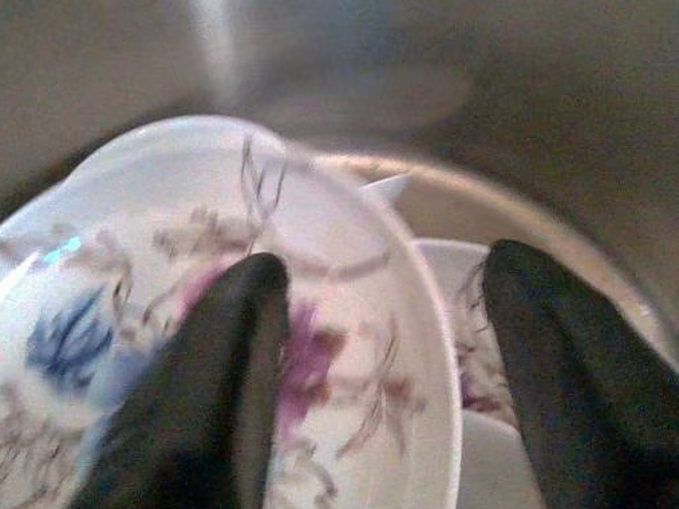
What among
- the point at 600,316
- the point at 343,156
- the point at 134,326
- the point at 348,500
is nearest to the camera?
the point at 600,316

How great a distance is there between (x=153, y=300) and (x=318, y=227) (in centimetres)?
6.8

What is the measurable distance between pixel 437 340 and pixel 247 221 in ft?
0.307

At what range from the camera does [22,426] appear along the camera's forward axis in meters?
0.187

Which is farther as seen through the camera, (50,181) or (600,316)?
(50,181)

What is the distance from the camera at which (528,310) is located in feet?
0.266

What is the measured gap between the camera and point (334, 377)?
16.6 cm

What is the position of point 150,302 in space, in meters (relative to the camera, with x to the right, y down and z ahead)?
(-0.071, 0.018, 0.205)

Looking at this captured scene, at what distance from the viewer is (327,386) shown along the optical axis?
165 mm

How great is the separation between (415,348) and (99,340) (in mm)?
119

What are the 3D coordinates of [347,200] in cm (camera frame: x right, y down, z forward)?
(0.3, -2.0, 19.4)

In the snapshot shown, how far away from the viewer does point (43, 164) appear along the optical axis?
24.2 cm

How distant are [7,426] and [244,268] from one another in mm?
148

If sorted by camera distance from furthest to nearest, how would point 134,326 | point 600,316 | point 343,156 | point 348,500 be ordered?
point 343,156, point 134,326, point 348,500, point 600,316

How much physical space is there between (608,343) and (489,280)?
0.031 meters

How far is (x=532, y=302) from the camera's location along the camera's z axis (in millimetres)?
79

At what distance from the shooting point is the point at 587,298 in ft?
0.250

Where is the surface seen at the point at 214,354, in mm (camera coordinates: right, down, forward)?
(-16, 13, 70)

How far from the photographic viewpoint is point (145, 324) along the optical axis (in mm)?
200

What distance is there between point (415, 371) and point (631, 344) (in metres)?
0.091

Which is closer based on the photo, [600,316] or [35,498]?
[600,316]

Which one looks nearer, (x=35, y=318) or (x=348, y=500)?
(x=348, y=500)

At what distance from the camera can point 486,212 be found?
271 mm
